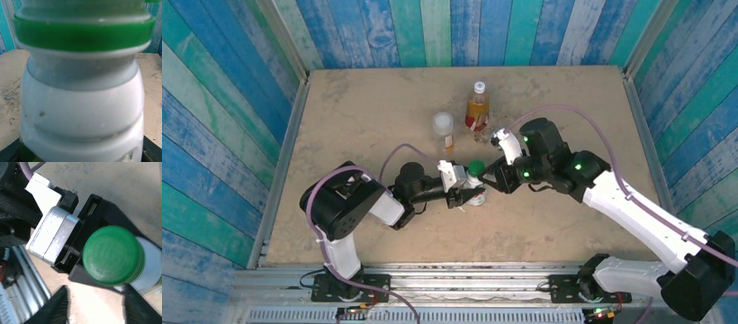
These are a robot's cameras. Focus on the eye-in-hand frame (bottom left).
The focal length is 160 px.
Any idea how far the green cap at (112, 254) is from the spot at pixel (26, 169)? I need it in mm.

Roughly 101 millimeters.

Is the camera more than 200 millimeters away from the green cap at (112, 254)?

No

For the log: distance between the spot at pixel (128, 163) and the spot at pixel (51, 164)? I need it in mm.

Estimated: 257 millimeters.

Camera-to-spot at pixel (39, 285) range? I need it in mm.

Roughly 386 millimeters from the viewpoint.

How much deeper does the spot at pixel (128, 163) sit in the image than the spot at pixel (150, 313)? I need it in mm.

by 298 millimeters

